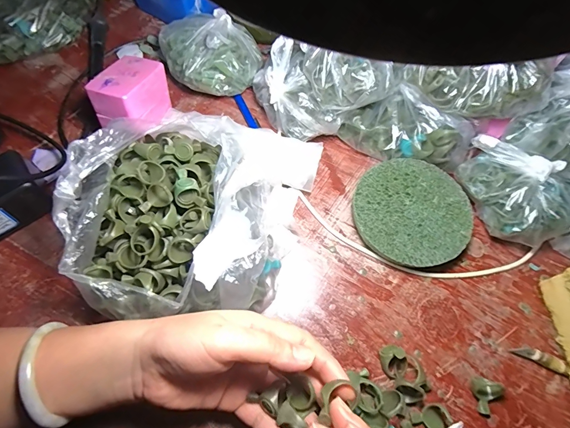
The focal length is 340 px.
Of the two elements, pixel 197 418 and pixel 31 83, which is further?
pixel 31 83

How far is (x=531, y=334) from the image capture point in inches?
12.92

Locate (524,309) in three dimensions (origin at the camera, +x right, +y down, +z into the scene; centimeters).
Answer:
(21.7, 8.5, 33.6)

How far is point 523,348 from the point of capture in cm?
32.0

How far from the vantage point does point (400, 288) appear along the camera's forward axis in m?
0.333

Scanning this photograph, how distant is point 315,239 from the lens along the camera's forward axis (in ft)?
1.135

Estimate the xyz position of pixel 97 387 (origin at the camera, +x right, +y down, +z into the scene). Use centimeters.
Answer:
(-13.0, 11.9, 23.4)

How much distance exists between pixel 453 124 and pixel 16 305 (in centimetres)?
44.8

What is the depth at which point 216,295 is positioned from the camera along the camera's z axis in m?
0.282

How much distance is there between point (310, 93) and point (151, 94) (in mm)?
163

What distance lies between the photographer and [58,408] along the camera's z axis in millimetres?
230

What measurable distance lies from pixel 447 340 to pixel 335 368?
0.423 feet

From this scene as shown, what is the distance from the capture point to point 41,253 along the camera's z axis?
317 millimetres

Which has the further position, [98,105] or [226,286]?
[98,105]

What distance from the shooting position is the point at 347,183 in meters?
0.373

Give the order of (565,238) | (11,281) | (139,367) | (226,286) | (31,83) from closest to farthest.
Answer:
1. (139,367)
2. (226,286)
3. (11,281)
4. (565,238)
5. (31,83)

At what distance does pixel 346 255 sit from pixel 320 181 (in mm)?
83

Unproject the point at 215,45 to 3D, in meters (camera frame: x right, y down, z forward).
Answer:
(-0.076, -0.182, 0.350)

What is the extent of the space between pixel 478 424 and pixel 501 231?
0.532ft

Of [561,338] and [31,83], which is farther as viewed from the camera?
[31,83]

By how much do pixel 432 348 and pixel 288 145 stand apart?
0.752ft

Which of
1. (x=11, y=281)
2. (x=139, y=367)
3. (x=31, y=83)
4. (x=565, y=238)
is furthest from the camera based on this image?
(x=31, y=83)

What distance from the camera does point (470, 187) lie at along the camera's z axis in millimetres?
343
